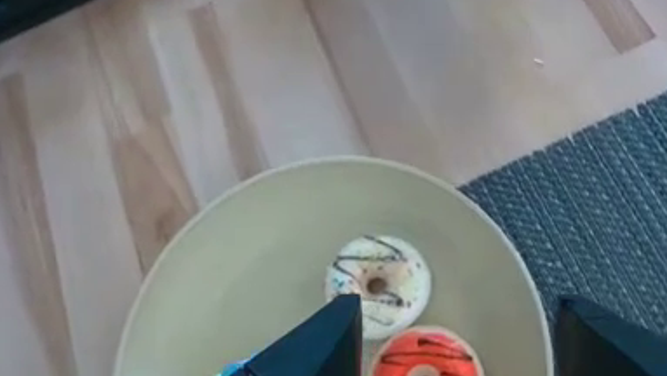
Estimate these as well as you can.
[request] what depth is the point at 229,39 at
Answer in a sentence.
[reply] The distance from the camera to the point at 229,39 is 36.8 cm.
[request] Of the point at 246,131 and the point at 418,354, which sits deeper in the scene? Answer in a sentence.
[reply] Looking at the point at 246,131 and the point at 418,354, the one further back is the point at 246,131.
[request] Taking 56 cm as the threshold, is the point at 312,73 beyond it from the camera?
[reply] no
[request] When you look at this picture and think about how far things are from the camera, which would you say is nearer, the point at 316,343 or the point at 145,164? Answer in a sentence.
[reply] When the point at 316,343 and the point at 145,164 are compared by distance to the camera, the closer is the point at 316,343.
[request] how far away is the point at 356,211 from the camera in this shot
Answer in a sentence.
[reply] Relative to the camera, the point at 356,211 sits at a depth of 28.5 cm.
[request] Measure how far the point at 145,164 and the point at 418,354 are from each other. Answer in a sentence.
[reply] The point at 145,164 and the point at 418,354 are 20.0 cm apart.
